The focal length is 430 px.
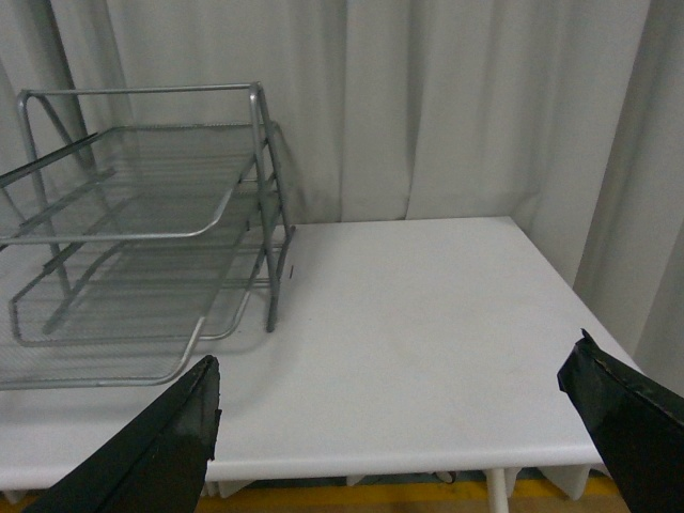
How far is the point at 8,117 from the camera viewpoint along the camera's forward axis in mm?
651

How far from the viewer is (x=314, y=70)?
2.032 ft

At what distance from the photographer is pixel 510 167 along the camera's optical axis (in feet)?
2.347

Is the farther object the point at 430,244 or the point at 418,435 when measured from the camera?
the point at 430,244

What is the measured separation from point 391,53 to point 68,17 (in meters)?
0.442

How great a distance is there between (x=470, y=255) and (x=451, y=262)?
0.038 metres

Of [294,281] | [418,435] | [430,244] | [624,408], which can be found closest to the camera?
[624,408]

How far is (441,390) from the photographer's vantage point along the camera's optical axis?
1.420 ft

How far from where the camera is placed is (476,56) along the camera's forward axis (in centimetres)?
60.8

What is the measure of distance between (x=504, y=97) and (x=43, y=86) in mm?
688

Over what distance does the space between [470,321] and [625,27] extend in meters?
0.440

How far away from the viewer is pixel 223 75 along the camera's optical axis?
23.91 inches

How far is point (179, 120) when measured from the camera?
0.655m

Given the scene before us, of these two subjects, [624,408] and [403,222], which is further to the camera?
[403,222]

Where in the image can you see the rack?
[140,235]

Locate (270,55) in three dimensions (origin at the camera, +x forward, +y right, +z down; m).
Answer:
(0.603, -0.102, -0.295)

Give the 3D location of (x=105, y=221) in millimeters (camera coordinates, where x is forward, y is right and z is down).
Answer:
(483, -271, -46)

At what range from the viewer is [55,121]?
549mm
